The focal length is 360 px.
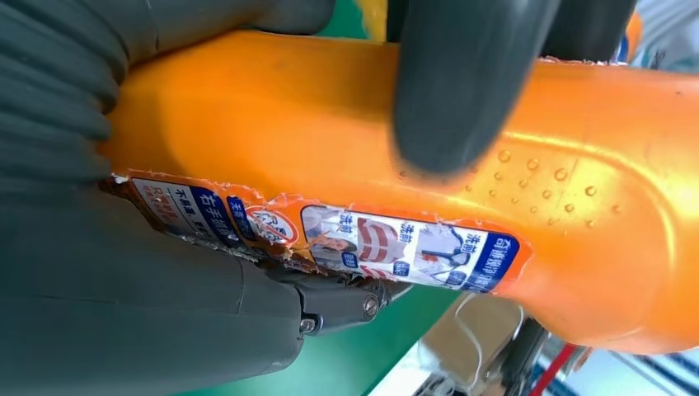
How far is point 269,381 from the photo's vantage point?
452mm

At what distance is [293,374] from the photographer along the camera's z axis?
0.48 meters

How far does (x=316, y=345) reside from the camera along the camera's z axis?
0.49 m
